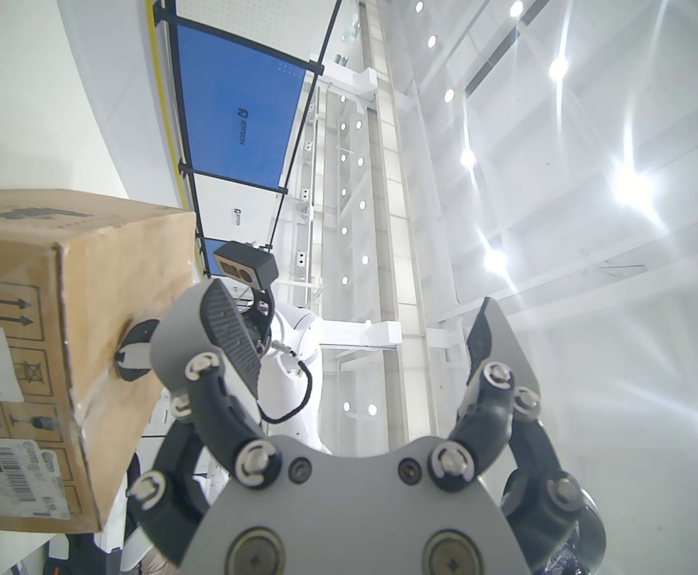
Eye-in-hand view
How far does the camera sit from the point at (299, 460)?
~0.07 m.

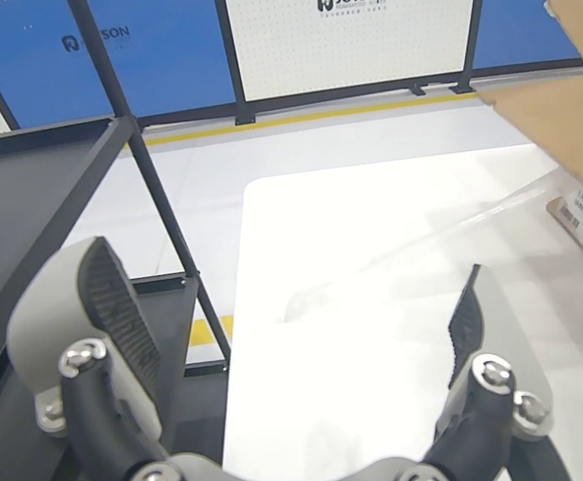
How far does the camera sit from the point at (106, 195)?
~1.91 m.

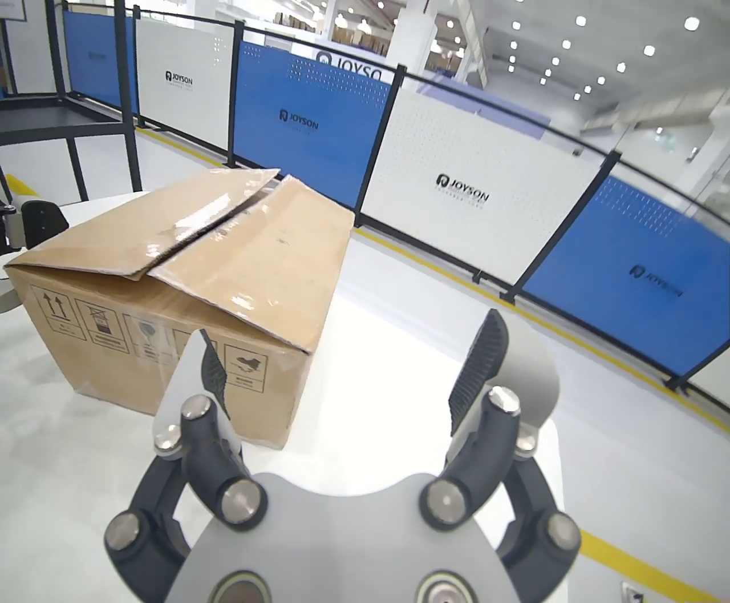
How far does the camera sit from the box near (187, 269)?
~0.19 m.

